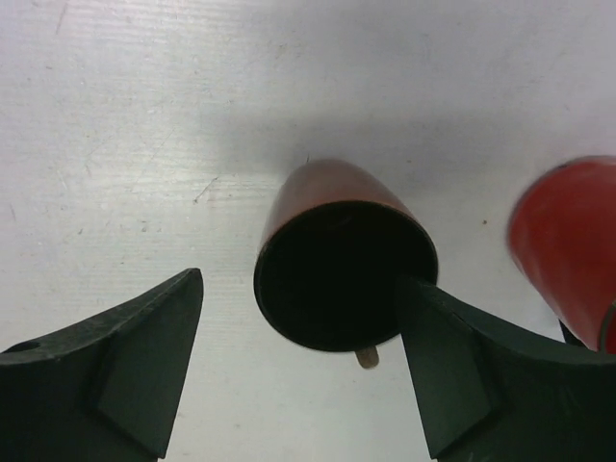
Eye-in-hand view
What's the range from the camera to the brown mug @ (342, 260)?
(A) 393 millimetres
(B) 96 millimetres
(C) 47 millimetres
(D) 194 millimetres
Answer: (D) 194 millimetres
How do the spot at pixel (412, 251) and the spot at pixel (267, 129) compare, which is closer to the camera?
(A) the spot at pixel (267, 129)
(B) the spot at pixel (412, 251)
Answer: (B) the spot at pixel (412, 251)
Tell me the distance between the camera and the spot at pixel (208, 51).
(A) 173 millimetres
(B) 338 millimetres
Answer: (A) 173 millimetres
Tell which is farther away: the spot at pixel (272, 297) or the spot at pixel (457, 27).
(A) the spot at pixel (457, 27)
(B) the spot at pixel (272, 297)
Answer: (A) the spot at pixel (457, 27)
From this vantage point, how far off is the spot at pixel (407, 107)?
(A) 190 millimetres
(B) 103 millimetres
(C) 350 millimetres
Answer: (A) 190 millimetres
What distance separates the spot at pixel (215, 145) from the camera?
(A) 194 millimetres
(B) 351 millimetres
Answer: (A) 194 millimetres
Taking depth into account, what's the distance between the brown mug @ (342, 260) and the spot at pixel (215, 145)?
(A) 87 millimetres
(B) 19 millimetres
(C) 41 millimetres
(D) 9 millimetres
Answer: (A) 87 millimetres
